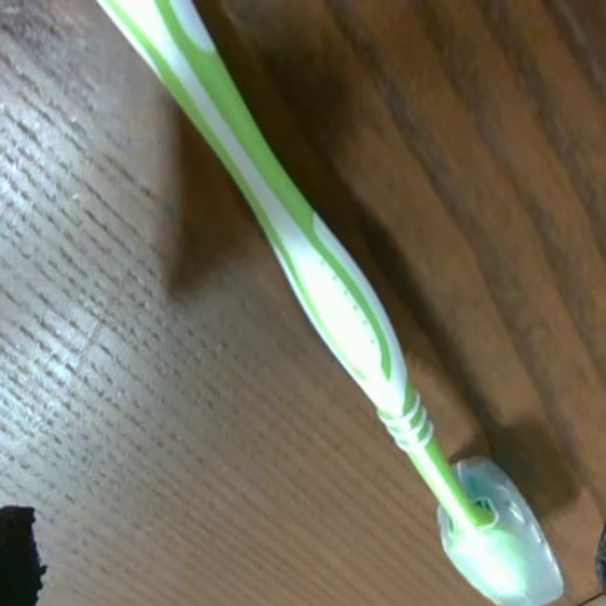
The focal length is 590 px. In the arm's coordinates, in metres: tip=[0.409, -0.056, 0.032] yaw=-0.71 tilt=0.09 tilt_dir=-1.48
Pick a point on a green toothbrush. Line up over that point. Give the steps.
Green toothbrush: pixel (496, 549)
Going straight down, the gripper lands at: (289, 382)
Gap right in the picture ≈ 0.045 m
Gap up in the picture ≈ -0.031 m
Picture right, in the arm's axes = (cos(yaw), sin(yaw)) = (cos(-0.71), sin(-0.71)) = (0.758, -0.652)
Picture up, in the arm's axes = (-sin(yaw), cos(yaw)) = (0.652, 0.758)
Move = gap right × picture right + gap up × picture up = 0.045 × (0.758, -0.652) + (-0.031) × (0.652, 0.758) = (0.014, -0.053) m
Target = tip + move = (0.409, -0.056) + (0.014, -0.053) = (0.423, -0.109) m
Length of the move = √(0.014² + (-0.053)²) = 0.055 m
Lined up already (within 0.02 m)? 0.055 ≥ 0.02, so no
